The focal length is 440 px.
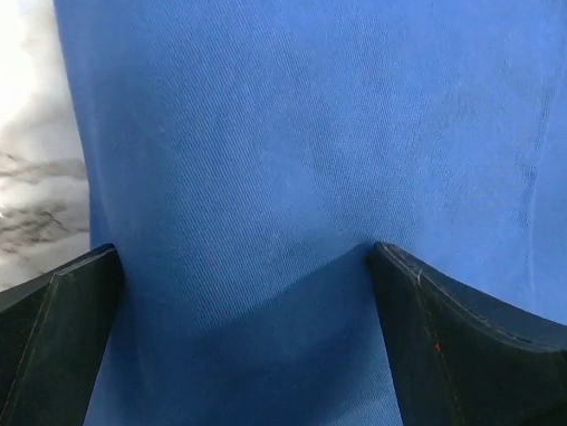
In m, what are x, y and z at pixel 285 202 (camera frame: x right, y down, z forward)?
(0.000, -0.003, 0.123)

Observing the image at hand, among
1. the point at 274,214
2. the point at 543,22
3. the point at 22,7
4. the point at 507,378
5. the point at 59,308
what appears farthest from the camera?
the point at 543,22

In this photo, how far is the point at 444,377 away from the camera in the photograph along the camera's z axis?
9.2cm

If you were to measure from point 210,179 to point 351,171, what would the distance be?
4.3 centimetres

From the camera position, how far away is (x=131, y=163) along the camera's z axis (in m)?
0.115

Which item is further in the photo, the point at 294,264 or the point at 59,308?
the point at 294,264

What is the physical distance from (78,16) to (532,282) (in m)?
0.196

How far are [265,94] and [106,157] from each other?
1.86 inches

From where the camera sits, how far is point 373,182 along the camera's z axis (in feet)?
0.446

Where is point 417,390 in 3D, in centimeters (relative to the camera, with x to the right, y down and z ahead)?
(3.2, 4.3, 10.8)

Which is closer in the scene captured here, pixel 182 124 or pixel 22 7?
pixel 182 124

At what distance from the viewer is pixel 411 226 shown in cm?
14.6

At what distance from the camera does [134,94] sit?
0.112 m

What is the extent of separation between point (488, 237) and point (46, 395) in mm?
153

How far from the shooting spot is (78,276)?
0.368ft

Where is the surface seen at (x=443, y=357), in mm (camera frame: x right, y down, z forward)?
(33, 30, 92)

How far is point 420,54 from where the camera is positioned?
141 millimetres

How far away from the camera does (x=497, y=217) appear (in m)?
0.171

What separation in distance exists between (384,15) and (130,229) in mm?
99

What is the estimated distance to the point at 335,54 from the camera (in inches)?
4.98

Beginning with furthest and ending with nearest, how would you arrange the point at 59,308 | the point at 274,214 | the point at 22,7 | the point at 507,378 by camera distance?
the point at 22,7 → the point at 274,214 → the point at 59,308 → the point at 507,378

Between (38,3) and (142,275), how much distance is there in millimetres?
106

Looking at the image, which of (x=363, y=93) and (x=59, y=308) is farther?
(x=363, y=93)
